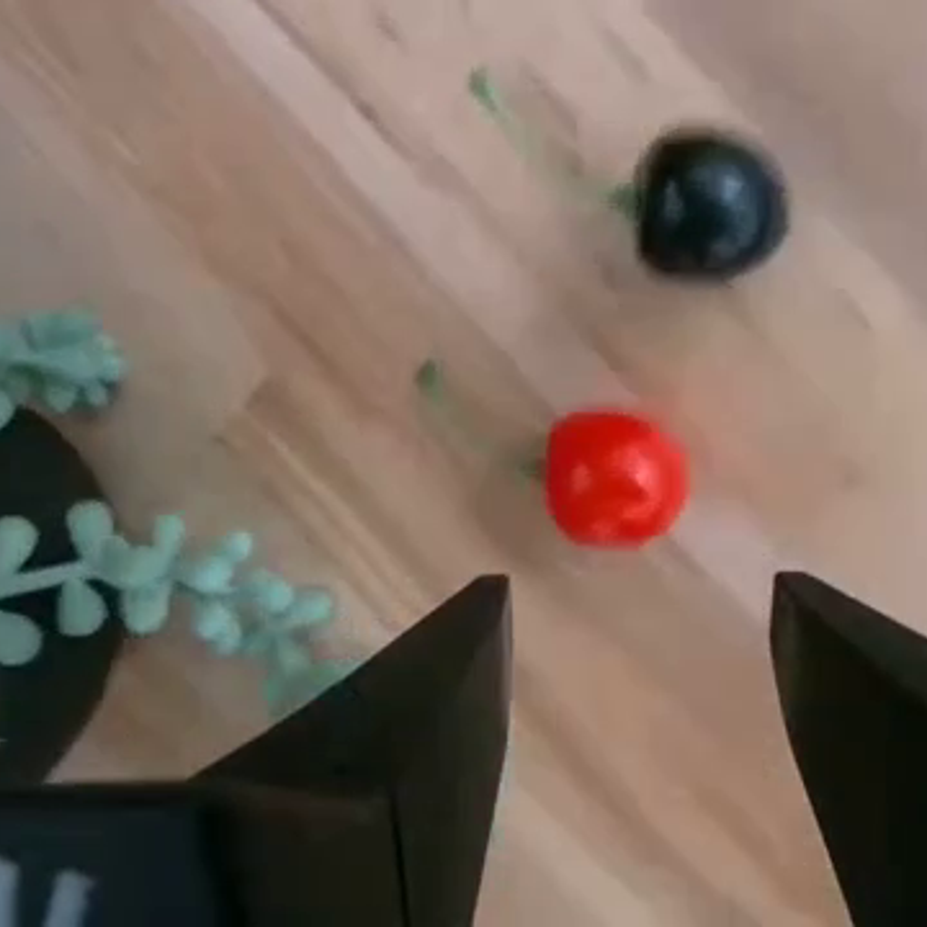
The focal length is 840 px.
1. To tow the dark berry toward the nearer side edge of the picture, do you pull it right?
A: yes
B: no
A
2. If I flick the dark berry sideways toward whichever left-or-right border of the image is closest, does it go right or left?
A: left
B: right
B
